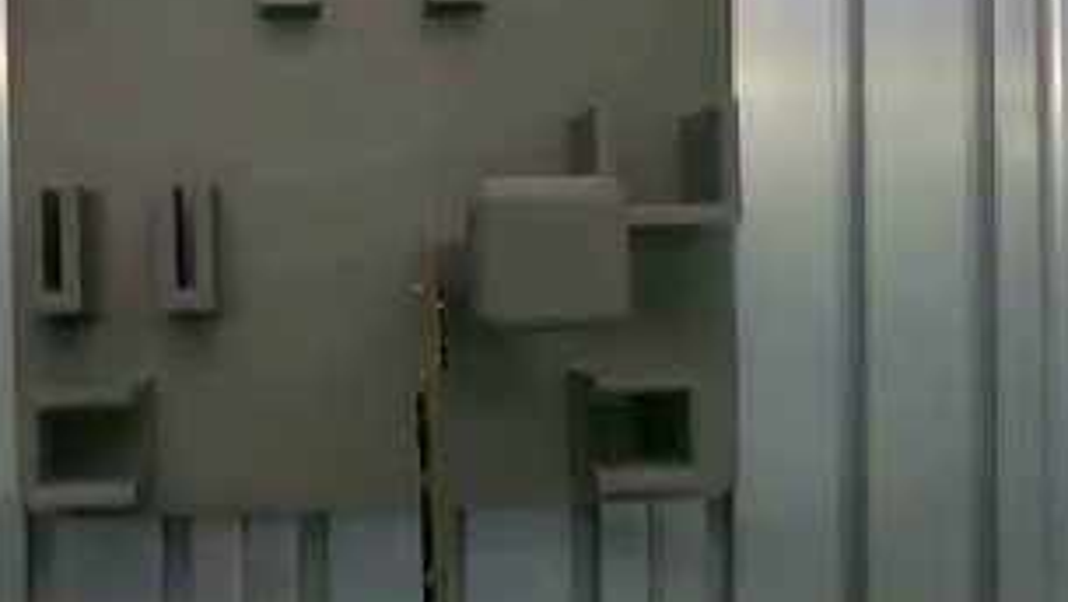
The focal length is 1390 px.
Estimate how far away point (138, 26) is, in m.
0.397
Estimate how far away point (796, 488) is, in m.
0.405
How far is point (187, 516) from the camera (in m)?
0.397
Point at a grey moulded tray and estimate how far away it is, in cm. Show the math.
Location: (351, 22)
Edges: (15, 143), (732, 126)
Apparent size = sqrt((732 - 15)^2 + (143 - 126)^2) = 717 px
Real size: about 19.9 cm
Distance = focal length * real size / apparent size = 1390 * 19.9 / 717 = 38.6 cm
